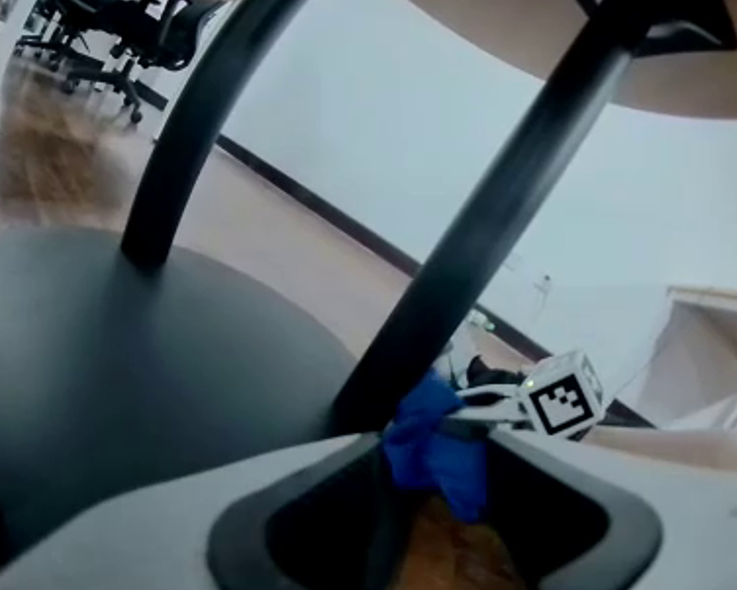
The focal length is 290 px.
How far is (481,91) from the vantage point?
4.051 feet

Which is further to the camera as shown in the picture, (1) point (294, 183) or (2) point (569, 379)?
(1) point (294, 183)

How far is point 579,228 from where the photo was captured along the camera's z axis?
1.200 m

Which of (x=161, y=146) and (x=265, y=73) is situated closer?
(x=161, y=146)

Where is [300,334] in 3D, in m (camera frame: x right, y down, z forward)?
(-0.115, 0.066, 0.502)

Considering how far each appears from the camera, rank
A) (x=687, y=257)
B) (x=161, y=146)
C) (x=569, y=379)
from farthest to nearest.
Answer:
(x=687, y=257), (x=161, y=146), (x=569, y=379)

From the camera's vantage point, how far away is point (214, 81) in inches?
12.44

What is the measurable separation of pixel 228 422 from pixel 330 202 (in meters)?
1.487

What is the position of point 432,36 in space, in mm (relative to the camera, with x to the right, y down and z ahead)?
(289, -1400, 1261)

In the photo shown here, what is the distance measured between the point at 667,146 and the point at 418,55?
1.395m

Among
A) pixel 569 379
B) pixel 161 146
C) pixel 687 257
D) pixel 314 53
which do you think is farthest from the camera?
pixel 314 53

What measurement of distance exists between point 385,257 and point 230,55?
1.292m

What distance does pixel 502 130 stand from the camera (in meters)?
1.242

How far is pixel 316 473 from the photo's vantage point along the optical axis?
0.080 meters

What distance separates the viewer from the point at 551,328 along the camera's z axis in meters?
1.327

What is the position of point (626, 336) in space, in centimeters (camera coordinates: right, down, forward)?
(132.8, 22.2, 118.0)

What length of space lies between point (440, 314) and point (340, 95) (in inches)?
65.52

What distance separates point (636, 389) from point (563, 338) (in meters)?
0.552

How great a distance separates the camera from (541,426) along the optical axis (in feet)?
0.849

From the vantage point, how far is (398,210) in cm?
151.0

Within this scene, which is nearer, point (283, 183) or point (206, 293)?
point (206, 293)

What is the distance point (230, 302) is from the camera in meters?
0.459

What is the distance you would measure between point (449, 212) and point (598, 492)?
149.2 centimetres
